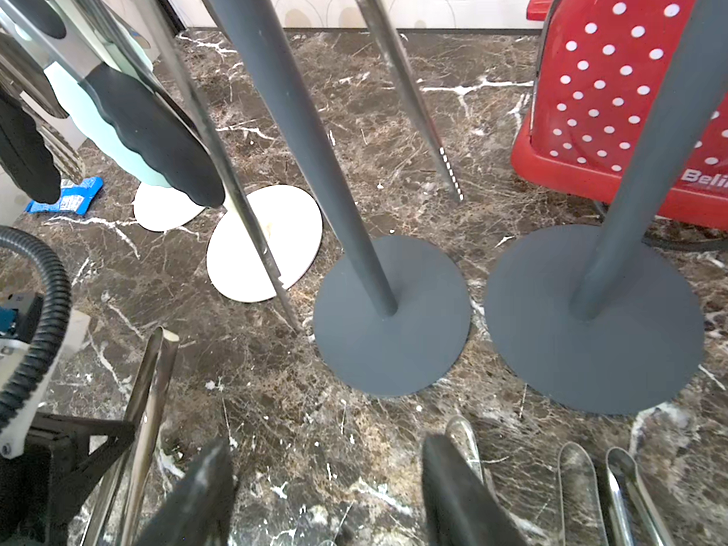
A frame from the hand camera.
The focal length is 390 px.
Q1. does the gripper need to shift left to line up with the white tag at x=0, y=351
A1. yes

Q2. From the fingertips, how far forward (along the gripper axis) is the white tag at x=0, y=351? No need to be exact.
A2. 5 in

